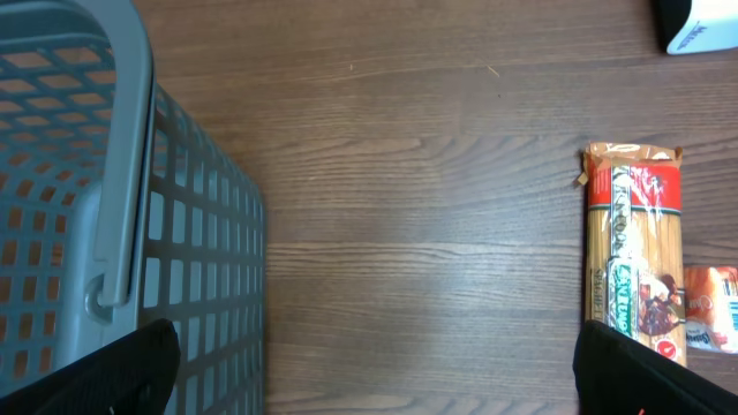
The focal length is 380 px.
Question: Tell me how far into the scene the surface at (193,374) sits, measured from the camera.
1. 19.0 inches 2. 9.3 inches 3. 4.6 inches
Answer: 2. 9.3 inches

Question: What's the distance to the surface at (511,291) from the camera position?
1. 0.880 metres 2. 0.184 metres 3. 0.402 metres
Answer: 3. 0.402 metres

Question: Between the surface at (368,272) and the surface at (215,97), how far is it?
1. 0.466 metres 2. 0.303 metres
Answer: 2. 0.303 metres

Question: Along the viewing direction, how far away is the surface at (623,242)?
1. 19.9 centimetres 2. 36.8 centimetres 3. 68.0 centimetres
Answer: 2. 36.8 centimetres

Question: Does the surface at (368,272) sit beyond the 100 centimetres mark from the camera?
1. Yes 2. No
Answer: 2. No

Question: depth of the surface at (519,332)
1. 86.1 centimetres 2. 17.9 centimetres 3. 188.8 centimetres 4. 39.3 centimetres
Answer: 4. 39.3 centimetres

